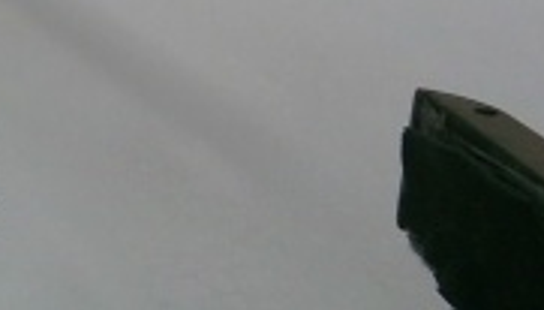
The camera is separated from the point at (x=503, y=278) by 8.6 cm.
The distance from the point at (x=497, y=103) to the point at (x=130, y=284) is 14.8 cm.
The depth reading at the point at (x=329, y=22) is 27.3 cm.
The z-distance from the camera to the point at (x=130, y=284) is 20.9 cm.
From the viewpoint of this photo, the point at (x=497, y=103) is 25.8 cm away.
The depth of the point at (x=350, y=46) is 26.7 cm.
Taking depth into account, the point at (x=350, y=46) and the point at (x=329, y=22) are 1.4 cm apart.
